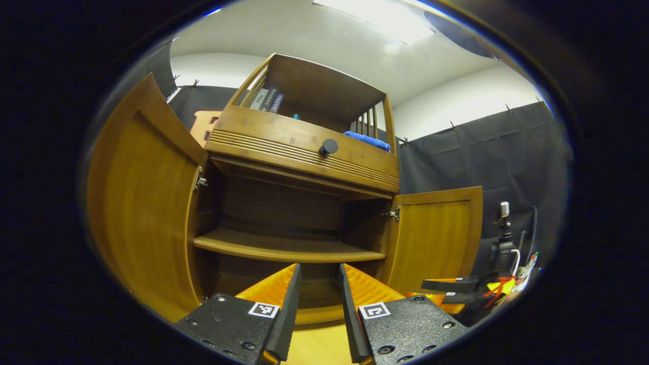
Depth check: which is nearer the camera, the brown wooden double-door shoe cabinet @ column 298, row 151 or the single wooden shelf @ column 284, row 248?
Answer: brown wooden double-door shoe cabinet
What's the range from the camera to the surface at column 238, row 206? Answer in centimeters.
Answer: 60.0
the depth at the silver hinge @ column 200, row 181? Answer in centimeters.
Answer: 26.9
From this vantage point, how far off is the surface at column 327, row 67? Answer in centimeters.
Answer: 54.6
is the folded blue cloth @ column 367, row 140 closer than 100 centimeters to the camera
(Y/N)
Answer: Y
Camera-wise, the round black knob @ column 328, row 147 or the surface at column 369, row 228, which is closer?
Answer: round black knob @ column 328, row 147
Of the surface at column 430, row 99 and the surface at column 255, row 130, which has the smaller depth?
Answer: surface at column 255, row 130
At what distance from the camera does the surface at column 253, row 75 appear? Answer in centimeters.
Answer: 40.5
